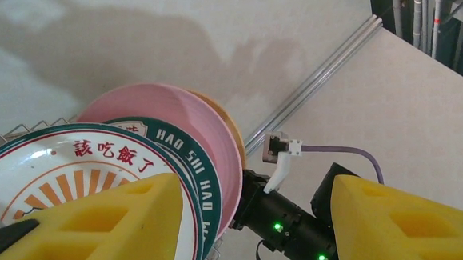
- the big green-rimmed plate at x=191, y=162 forward distance from tips along the gripper's axis (inches): 7.3
- measured fingertip distance to the pink plate at x=159, y=106 (inches): 10.7
- the orange sun at x=70, y=179 approach depth from the gripper tips (inches): 4.1
- the orange sun at x=70, y=179 left-right relation to gripper: left
- the big green-rimmed plate at x=191, y=162 lateral side vs the fingertips: left
